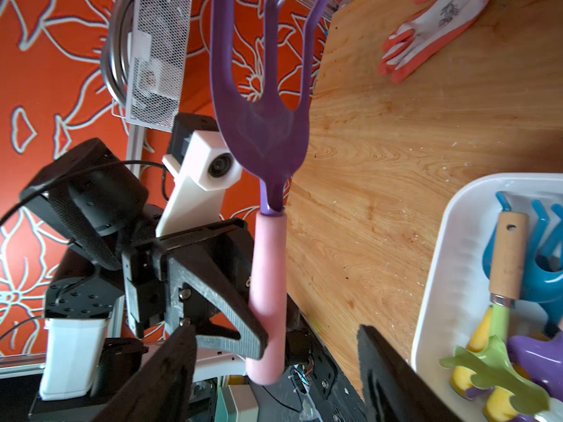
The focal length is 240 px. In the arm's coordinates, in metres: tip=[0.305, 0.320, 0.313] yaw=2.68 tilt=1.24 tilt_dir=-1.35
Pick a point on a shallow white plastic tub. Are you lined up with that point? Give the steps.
Shallow white plastic tub: pixel (455, 304)
Spot straight below the gripper: (546, 321)
Gap right in the picture ≈ -0.076 m
Gap up in the picture ≈ 0.014 m
Picture right, in the arm's axes = (cos(yaw), sin(yaw)) = (cos(2.68), sin(2.68)) = (-0.895, 0.445)
Picture up, in the arm's axes = (-sin(yaw), cos(yaw)) = (-0.445, -0.895)
Move = gap right * picture right + gap up * picture up = -0.076 * (-0.895, 0.445) + 0.014 * (-0.445, -0.895) = (0.062, -0.046) m
Target = tip + move = (0.305, 0.320) + (0.062, -0.046) = (0.367, 0.274) m
Length of the move = sqrt(0.062^2 + (-0.046)^2) = 0.077 m
Lined up (within 0.02 m)? 0.077 >= 0.02, so no
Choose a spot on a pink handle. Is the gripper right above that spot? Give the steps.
Pink handle: pixel (272, 305)
Spot straight below the gripper: (546, 321)
Gap right in the picture ≈ -0.045 m
Gap up in the picture ≈ 0.012 m
Picture right, in the arm's axes = (cos(yaw), sin(yaw)) = (cos(2.68), sin(2.68)) = (-0.895, 0.445)
Picture up, in the arm's axes = (-sin(yaw), cos(yaw)) = (-0.445, -0.895)
Move = gap right * picture right + gap up * picture up = -0.045 * (-0.895, 0.445) + 0.012 * (-0.445, -0.895) = (0.035, -0.031) m
Target = tip + move = (0.305, 0.320) + (0.035, -0.031) = (0.340, 0.289) m
Length of the move = sqrt(0.035^2 + (-0.031)^2) = 0.047 m
Lined up (within 0.02 m)? 0.047 >= 0.02, so no
